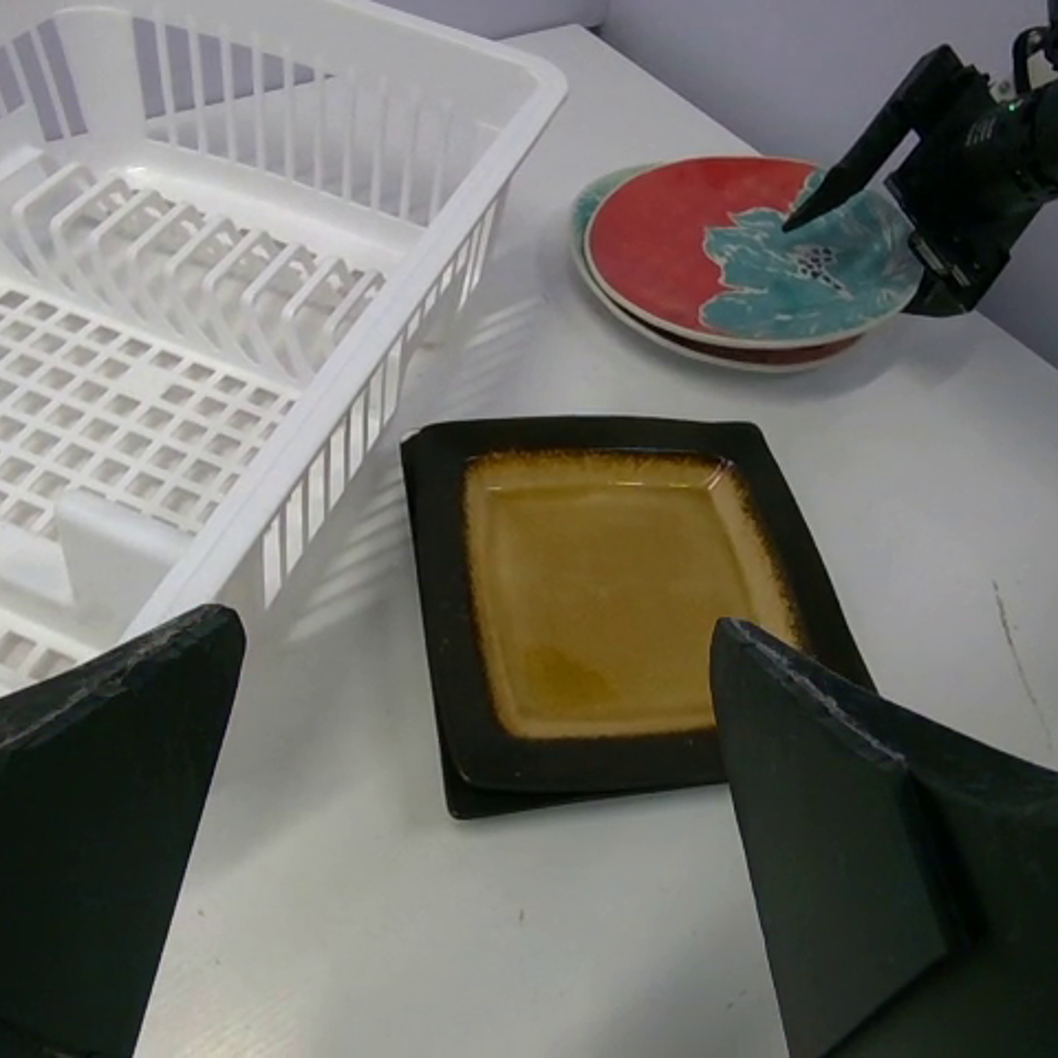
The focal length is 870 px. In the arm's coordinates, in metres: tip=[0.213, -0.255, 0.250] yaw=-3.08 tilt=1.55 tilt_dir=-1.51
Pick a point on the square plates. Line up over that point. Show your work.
Square plates: at (605, 585)
Where the gripper would land: (382, 954)
Gap right in the picture ≈ 0.091 m
Gap up in the picture ≈ 0.168 m
Picture right, in the arm's axes = (cos(yaw), sin(yaw)) = (cos(-3.08), sin(-3.08)) = (-0.998, -0.062)
Picture up, in the arm's axes = (-sin(yaw), cos(yaw)) = (0.062, -0.998)
Move = gap right × picture right + gap up × picture up = 0.091 × (-0.998, -0.062) + 0.168 × (0.062, -0.998) = (-0.080, -0.173) m
Target = tip + move = (0.213, -0.255) + (-0.080, -0.173) = (0.133, -0.428) m
Length of the move = √((-0.080)² + (-0.173)²) = 0.191 m
Already lined up (within 0.02 m)? 0.191 ≥ 0.02, so no
